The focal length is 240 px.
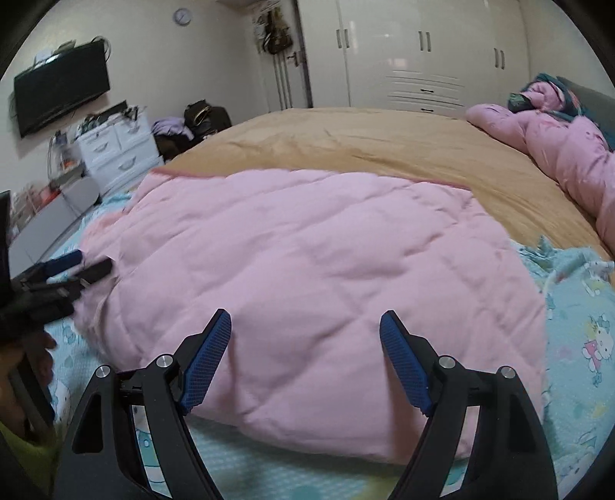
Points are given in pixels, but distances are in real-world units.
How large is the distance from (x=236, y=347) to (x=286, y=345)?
0.030 m

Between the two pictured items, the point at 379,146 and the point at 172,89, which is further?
the point at 172,89

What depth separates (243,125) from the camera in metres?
1.122

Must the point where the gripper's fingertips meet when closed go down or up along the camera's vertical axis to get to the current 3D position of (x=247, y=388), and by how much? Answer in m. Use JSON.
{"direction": "down", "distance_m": 0.039}

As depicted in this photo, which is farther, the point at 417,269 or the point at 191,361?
the point at 417,269

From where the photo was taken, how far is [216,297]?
5.64 inches

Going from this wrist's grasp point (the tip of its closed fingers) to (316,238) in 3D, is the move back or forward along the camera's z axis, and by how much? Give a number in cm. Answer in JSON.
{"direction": "forward", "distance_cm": 3.6}

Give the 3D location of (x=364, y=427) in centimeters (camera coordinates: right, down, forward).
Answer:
(3.0, 8.9, 9.3)

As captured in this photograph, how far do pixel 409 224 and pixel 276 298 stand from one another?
4.62 inches

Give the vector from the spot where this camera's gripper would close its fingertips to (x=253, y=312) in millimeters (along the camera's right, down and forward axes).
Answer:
(-31, -2, 2)

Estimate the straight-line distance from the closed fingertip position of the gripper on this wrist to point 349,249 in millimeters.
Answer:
55

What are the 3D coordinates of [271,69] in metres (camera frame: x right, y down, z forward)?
(-0.448, -2.413, 2.390)

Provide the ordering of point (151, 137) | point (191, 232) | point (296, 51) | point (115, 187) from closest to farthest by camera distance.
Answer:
point (191, 232) → point (115, 187) → point (151, 137) → point (296, 51)

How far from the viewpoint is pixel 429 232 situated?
168 millimetres

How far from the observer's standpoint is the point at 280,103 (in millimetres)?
2709

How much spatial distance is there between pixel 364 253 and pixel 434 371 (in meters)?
0.096

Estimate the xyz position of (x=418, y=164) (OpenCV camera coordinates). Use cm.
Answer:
(26.7, -21.2, 48.9)

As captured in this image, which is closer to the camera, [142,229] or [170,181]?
[142,229]

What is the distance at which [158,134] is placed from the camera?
4.371ft

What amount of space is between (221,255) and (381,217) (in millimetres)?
126

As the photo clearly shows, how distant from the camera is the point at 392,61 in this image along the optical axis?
5.226 ft

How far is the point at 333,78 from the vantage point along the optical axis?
1.911 meters

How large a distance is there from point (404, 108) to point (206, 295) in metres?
2.505

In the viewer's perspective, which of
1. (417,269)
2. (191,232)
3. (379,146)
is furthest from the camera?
(379,146)

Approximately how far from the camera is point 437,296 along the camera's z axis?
4.99 inches

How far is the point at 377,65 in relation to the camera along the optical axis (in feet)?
5.473

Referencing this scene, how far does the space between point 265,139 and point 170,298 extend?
78.3 centimetres
